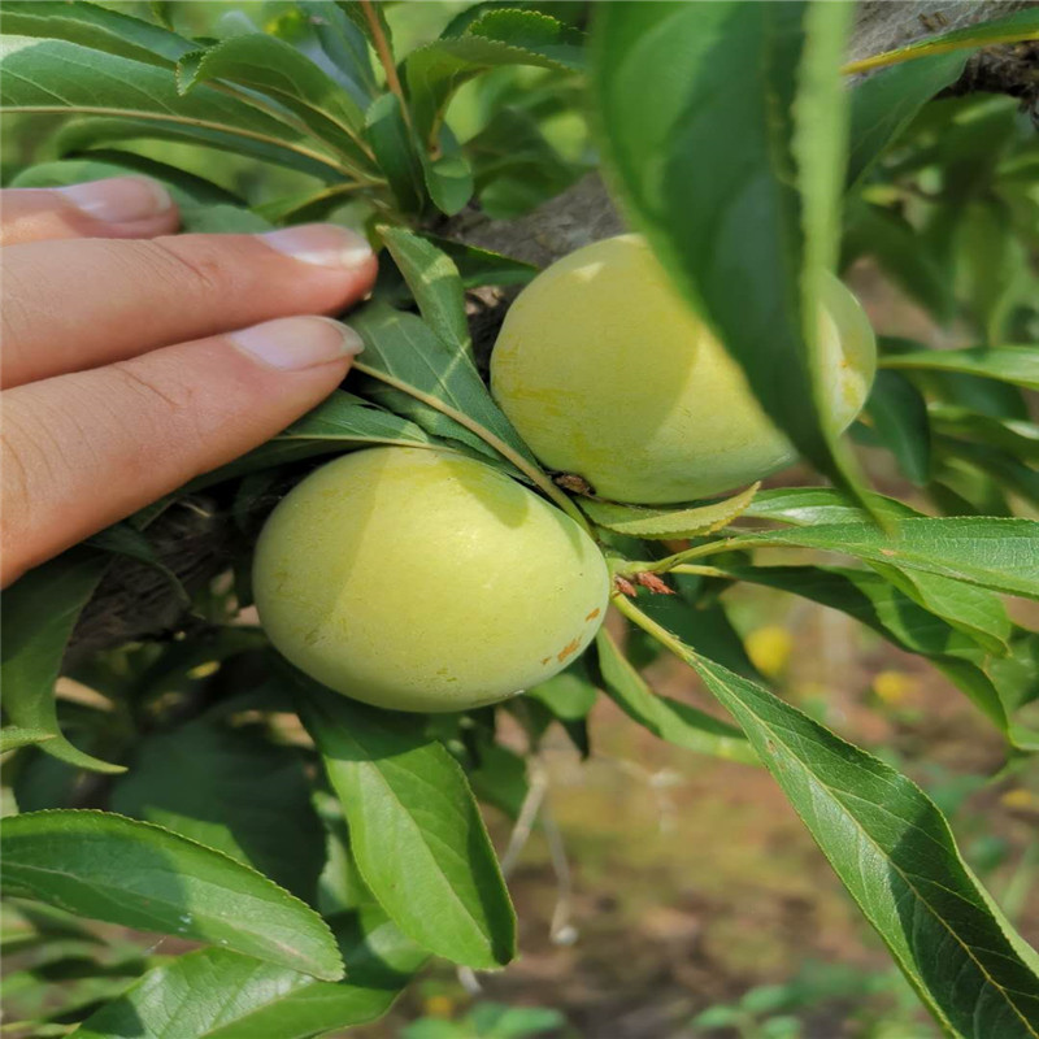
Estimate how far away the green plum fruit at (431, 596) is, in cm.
16.2
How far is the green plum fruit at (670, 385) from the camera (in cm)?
16.0
